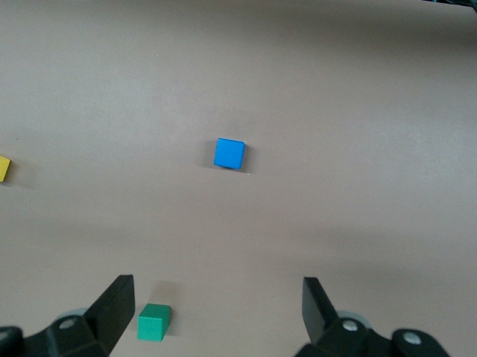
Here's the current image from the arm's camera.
Set the gripper width for the blue cube near [229, 153]: how wide is it?
Answer:
0.054 meters
The yellow cube near [2, 169] is how far from the camera?
Answer:
0.578 meters
Can you measure the blue cube near [229, 153] to the yellow cube near [2, 169]?
Answer:
0.464 meters
